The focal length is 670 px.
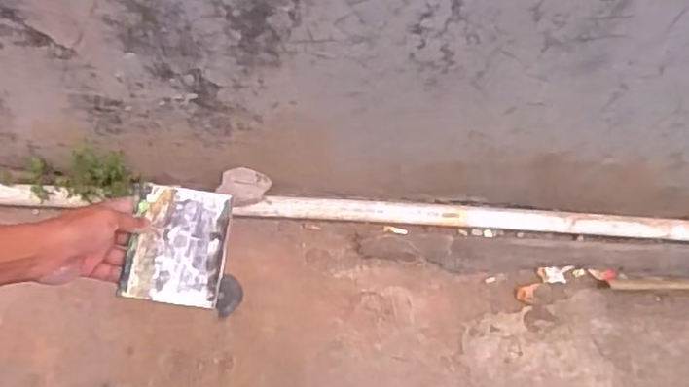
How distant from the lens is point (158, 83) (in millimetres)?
1062

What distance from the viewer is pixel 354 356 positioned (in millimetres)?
1293

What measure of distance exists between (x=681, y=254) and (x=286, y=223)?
808 millimetres

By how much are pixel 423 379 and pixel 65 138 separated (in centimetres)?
80.9

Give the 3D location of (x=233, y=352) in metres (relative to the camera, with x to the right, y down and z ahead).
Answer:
(-0.212, 0.303, 1.267)

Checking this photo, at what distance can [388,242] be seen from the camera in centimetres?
135.7

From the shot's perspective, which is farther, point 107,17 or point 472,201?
point 472,201

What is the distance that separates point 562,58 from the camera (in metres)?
0.956

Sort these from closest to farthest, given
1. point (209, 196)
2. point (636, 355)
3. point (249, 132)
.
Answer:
point (209, 196), point (249, 132), point (636, 355)

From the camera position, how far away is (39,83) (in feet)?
3.521

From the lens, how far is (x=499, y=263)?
1.359 metres

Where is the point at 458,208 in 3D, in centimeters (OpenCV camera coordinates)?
(23.5, 3.1, 137.2)

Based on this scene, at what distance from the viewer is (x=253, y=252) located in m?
1.345

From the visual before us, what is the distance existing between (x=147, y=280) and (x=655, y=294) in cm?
109.9

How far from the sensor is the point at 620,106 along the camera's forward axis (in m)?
1.047

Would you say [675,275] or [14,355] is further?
[675,275]

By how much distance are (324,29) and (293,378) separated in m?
0.679

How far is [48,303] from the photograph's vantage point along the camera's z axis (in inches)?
50.25

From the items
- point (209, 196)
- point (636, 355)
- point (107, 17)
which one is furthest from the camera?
point (636, 355)

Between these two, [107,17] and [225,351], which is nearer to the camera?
[107,17]

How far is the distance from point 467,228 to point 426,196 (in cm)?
10.6

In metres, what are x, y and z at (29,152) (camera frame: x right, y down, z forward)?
(-0.605, -0.079, 1.280)

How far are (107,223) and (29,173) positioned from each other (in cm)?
89.4
